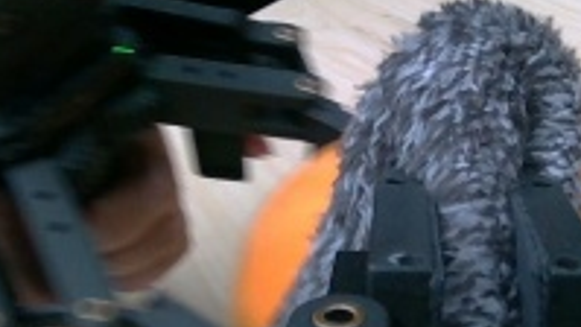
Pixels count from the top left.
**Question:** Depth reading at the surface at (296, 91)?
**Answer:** It's 17.8 centimetres away.

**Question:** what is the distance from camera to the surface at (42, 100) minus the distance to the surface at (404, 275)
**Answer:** 10.7 centimetres more distance.

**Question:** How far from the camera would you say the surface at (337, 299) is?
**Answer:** Its depth is about 6.9 centimetres.

